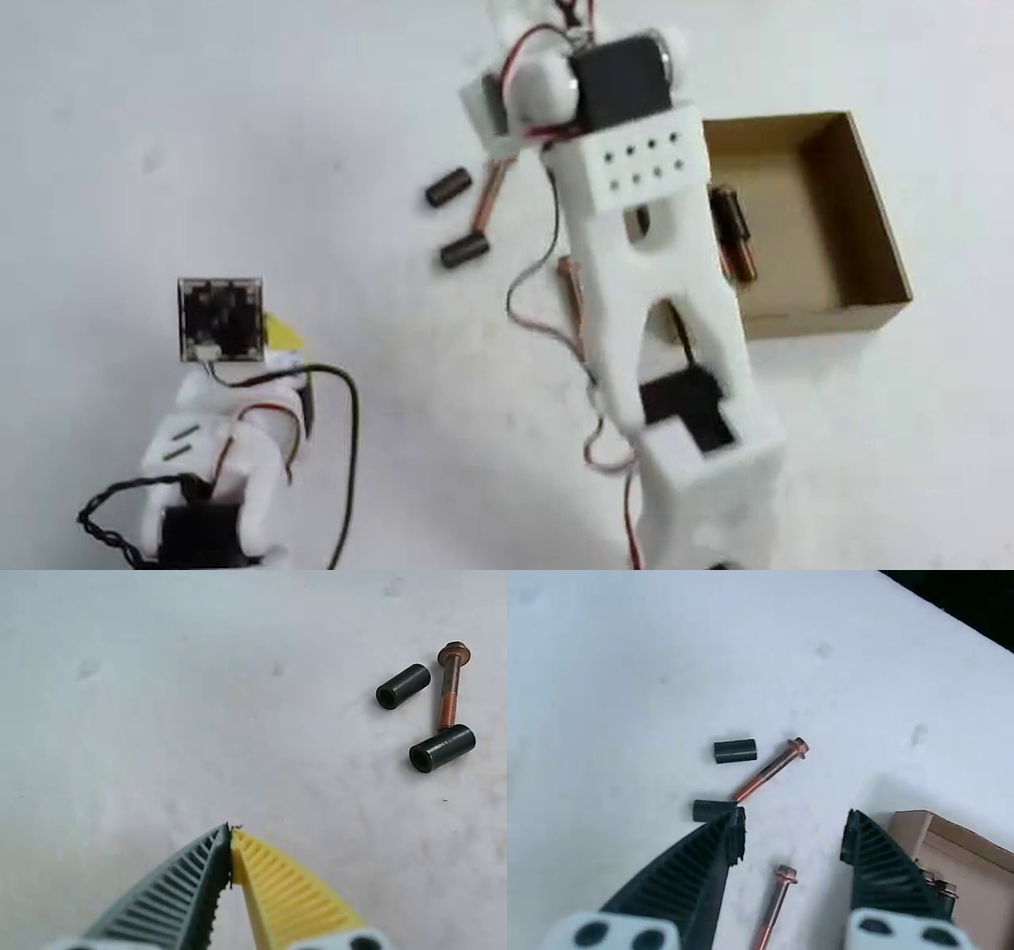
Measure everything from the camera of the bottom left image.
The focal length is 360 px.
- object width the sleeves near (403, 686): 1.7 centimetres
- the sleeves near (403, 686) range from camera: 22.7 centimetres
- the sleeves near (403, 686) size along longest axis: 3.7 centimetres
